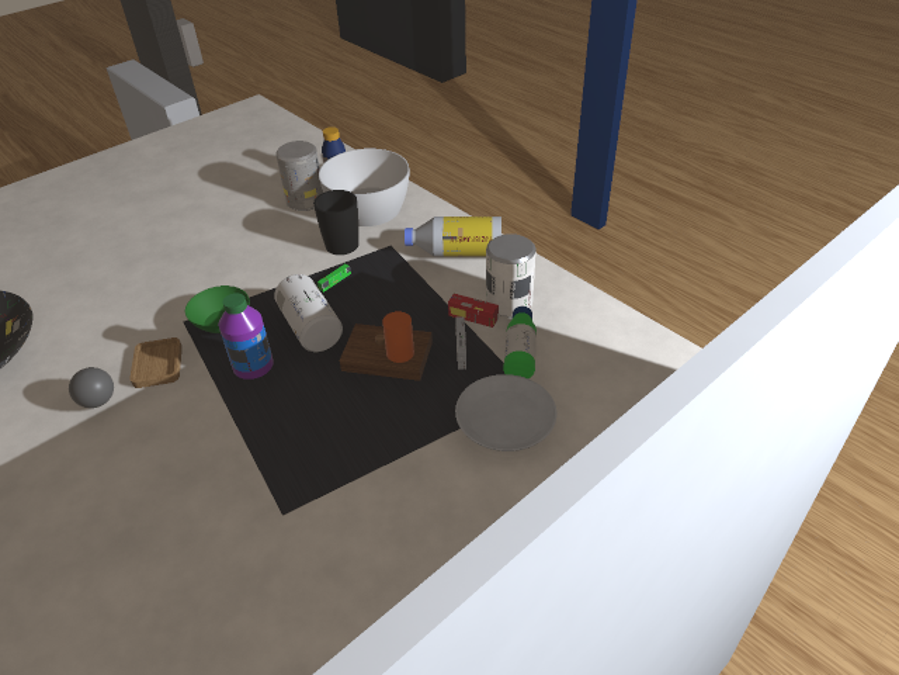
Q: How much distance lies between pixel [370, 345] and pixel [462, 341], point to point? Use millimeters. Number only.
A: 144
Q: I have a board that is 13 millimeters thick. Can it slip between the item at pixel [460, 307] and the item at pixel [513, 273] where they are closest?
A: no
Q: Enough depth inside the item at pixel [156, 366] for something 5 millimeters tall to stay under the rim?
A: yes
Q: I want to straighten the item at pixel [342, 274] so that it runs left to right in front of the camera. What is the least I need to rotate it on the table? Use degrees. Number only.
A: 50
